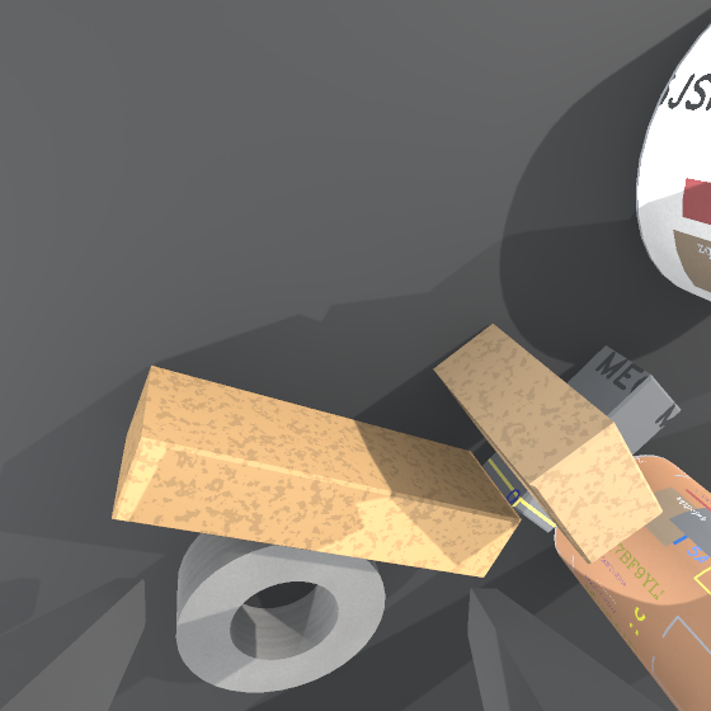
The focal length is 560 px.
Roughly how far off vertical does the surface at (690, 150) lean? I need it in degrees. 0
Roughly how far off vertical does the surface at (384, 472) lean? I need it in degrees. 0
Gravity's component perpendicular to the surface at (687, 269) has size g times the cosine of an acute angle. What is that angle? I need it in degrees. 89
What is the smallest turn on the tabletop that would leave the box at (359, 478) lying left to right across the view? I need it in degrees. 25
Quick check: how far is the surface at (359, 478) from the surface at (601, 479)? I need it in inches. 2.1
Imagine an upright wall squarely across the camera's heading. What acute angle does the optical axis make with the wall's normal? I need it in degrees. 60
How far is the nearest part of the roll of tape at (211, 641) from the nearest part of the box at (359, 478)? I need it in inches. 0.3
